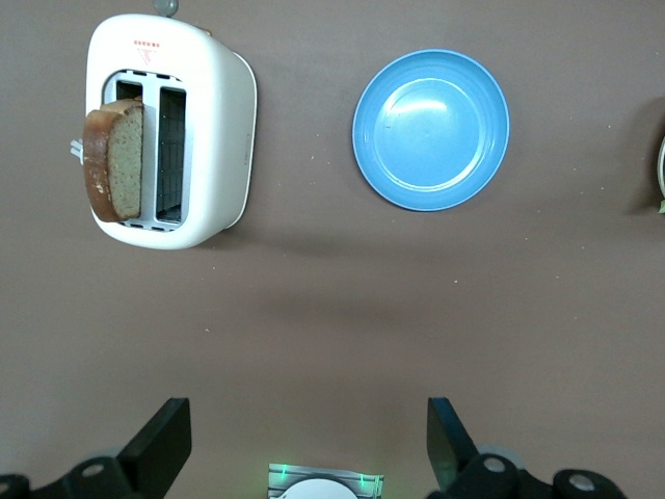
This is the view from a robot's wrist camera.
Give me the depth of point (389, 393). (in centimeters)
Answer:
63.7 cm.
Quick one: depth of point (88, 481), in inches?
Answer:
3.9 in.
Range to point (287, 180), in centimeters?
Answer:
55.3 cm.
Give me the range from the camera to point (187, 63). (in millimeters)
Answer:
368 mm.
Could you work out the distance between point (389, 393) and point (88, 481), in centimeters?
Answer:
58.2 cm.
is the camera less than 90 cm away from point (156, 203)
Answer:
Yes.
